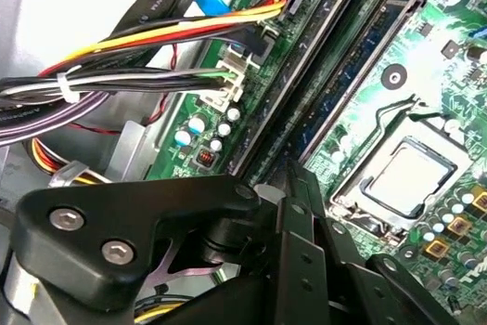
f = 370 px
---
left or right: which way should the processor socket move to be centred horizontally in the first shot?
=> left
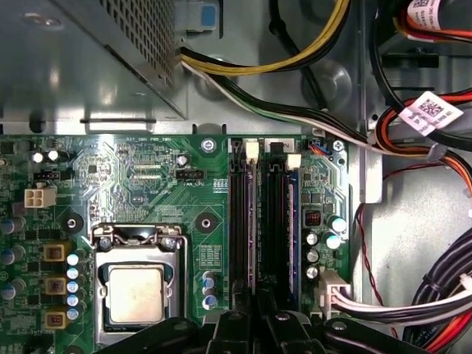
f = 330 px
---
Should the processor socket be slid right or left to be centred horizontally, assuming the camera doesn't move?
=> right
